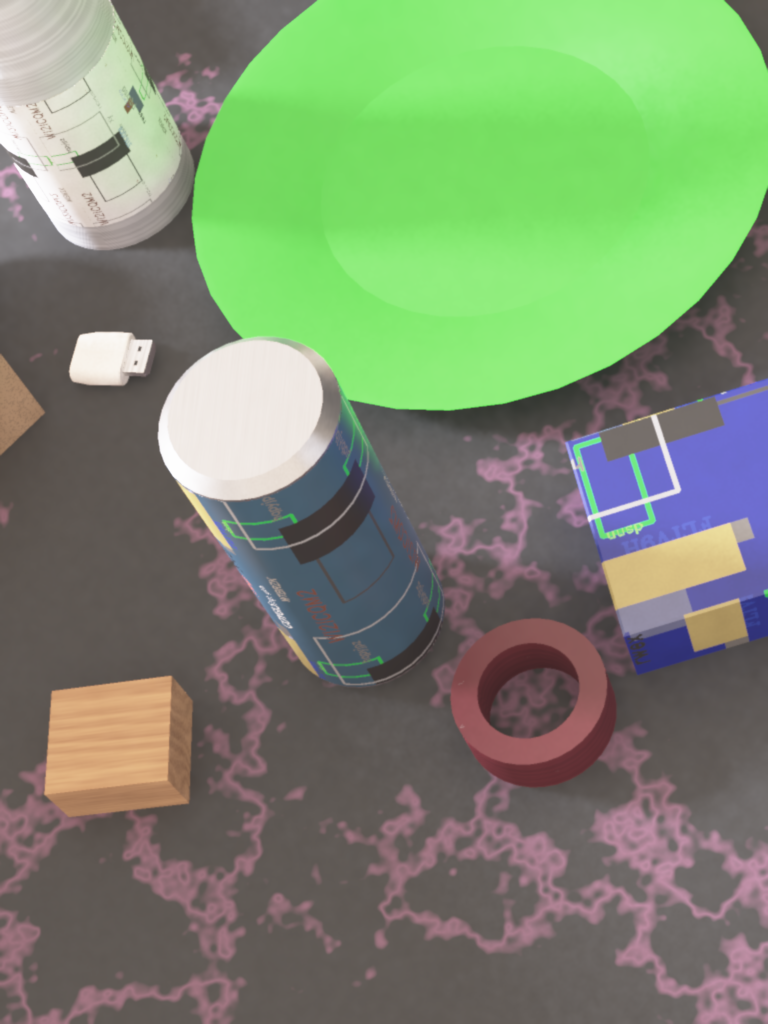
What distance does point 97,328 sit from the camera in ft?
2.505

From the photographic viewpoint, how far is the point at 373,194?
2.479ft

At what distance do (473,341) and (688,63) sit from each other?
134 millimetres

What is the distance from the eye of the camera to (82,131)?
0.724m

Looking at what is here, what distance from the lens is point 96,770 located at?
0.649 meters

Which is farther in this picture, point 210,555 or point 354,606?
point 210,555

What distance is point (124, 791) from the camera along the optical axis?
0.648m

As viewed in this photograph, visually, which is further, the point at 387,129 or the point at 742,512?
the point at 387,129

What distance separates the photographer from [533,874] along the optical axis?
0.617m

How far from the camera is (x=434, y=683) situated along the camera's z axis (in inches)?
25.84

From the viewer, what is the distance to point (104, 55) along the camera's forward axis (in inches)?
27.99

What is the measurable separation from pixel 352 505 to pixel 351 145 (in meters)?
0.236

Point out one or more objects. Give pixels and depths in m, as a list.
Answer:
- can (303, 508): 0.561 m

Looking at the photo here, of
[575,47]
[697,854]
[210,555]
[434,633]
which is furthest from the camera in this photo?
[575,47]

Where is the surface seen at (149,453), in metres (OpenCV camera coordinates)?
(-0.084, -0.021, 0.730)

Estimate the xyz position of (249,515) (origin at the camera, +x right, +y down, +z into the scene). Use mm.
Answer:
(-37, 1, 559)

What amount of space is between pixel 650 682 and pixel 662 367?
0.383ft

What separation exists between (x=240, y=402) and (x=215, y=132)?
0.241 meters
